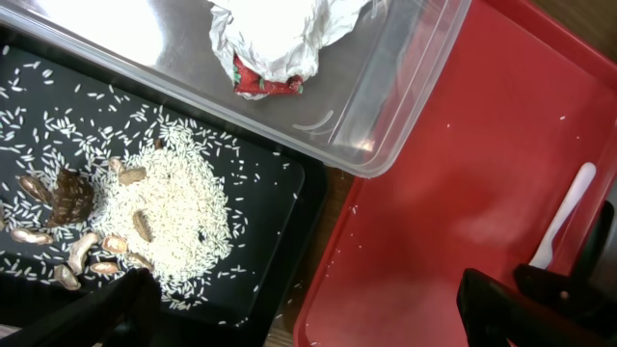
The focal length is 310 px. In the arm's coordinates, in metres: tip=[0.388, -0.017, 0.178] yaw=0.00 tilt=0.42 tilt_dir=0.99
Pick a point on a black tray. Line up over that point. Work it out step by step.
Black tray: at (289, 193)
Where the gripper would land: (257, 188)
Error right in the image ≈ 0.029 m
Error up in the image ≈ -0.005 m
Image right, in the arm's axes = (cos(yaw), sin(yaw)) = (cos(0.00), sin(0.00)) = (1.000, 0.000)
Image up, in the arm's axes = (-sin(yaw), cos(yaw)) = (0.000, 1.000)
Move = error right * image right + error up * image up = 0.029 * (1.000, 0.000) + (-0.005) * (0.000, 1.000) = (0.029, -0.005) m
Target = tip + move = (0.388, -0.017) + (0.029, -0.005) = (0.417, -0.022) m
Length of the move = sqrt(0.029^2 + (-0.005)^2) = 0.029 m
Lined up to begin with (within 0.02 m)? 0.029 >= 0.02, so no
